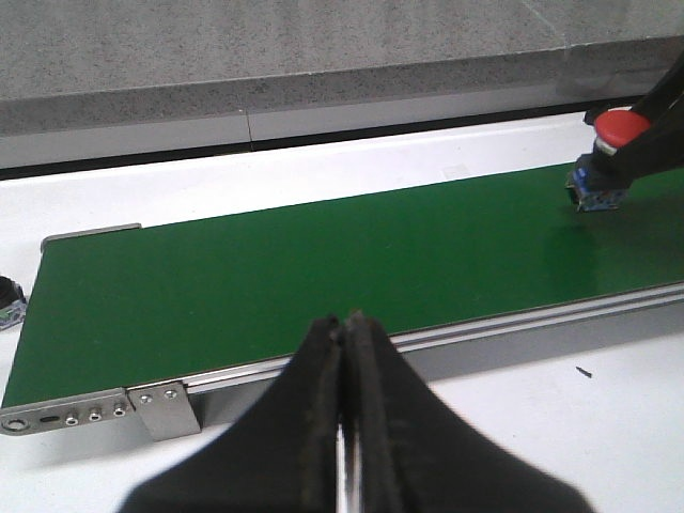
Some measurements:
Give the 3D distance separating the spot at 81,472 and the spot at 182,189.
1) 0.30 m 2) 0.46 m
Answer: 1
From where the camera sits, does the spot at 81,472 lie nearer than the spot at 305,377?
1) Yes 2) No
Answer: 2
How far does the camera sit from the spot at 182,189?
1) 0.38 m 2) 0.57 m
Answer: 2
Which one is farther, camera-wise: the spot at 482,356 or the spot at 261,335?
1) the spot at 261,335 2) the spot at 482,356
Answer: 2
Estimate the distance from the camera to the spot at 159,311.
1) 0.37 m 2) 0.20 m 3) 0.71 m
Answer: 1
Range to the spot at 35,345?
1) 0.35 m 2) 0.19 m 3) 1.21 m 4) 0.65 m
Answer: 1
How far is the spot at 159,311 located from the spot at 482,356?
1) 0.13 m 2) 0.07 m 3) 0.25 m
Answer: 3
